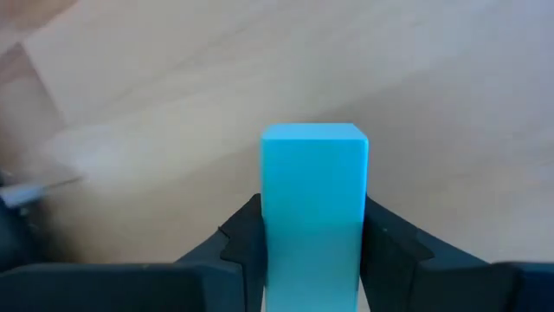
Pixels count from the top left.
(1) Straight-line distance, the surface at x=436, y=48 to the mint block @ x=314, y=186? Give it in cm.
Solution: 8.0
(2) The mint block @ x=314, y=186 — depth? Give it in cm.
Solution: 7.7
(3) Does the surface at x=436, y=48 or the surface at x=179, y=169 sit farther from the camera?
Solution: surface at x=179, y=169
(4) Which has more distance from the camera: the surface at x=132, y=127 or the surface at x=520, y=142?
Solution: surface at x=132, y=127
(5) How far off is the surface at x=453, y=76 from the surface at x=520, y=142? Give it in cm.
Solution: 3.8
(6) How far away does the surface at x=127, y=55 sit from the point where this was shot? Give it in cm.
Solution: 13.0
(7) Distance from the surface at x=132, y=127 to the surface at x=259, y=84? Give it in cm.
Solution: 6.7
